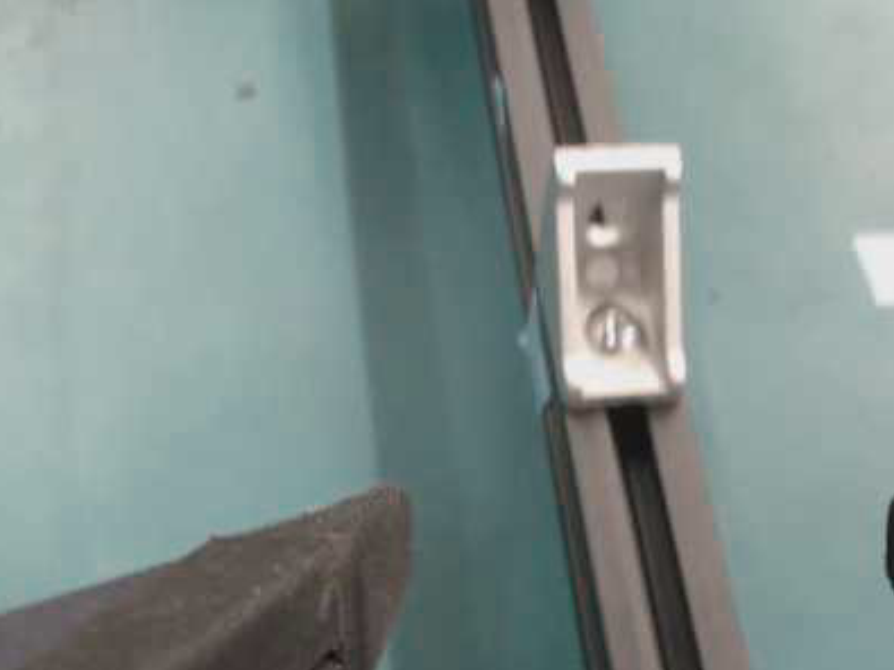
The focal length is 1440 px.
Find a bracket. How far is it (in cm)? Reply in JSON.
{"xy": [614, 275], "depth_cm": 22.1}
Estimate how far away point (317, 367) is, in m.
0.256
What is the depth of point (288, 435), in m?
0.247
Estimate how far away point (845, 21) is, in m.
0.330
